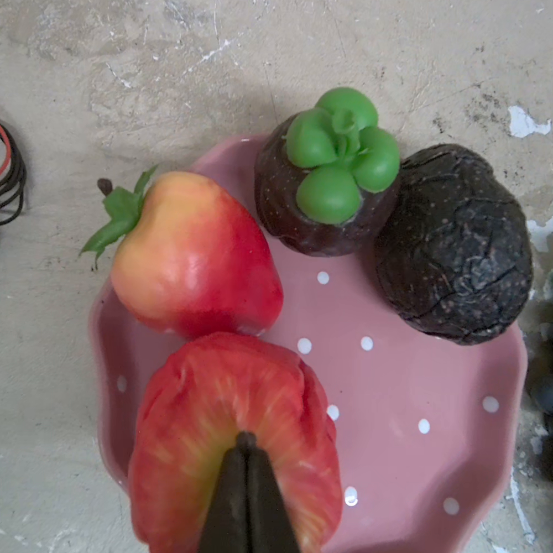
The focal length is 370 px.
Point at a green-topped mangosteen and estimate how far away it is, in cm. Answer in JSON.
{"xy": [329, 159], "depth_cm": 13.5}
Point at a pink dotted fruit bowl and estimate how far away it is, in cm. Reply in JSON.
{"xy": [421, 396], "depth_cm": 18.0}
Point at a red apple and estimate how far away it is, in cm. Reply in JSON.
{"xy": [230, 385], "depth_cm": 10.3}
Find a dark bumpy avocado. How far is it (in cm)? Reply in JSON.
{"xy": [451, 242], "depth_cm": 13.9}
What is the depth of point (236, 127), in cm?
20.8
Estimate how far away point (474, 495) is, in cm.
16.2
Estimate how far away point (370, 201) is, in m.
0.141
